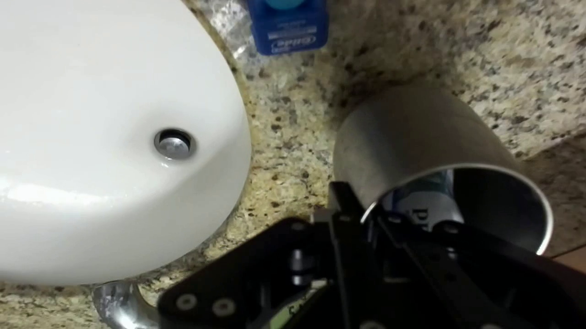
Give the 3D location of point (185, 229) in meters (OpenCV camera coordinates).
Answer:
(-0.104, 0.061, 0.324)

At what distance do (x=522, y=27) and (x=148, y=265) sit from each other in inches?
15.11

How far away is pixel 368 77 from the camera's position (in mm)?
220

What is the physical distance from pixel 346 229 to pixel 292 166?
0.152m

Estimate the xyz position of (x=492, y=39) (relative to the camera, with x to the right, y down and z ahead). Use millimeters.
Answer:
(124, -78, 209)

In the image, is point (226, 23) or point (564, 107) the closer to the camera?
point (226, 23)

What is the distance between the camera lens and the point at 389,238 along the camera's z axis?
0.116 meters

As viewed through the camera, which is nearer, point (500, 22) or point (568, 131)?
point (500, 22)

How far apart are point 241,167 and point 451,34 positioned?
0.172 m

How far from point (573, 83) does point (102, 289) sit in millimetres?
384

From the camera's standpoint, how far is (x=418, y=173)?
0.439 feet

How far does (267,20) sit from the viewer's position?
0.564ft

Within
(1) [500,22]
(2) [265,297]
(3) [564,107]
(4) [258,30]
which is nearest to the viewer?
(2) [265,297]

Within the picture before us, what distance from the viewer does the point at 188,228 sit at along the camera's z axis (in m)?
0.323

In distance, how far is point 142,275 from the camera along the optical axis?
0.366 m

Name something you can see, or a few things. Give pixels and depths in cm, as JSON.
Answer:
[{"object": "printed pack", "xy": [430, 207], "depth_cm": 15.3}]

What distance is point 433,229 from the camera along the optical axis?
0.411 feet

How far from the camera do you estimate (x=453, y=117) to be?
0.160 metres
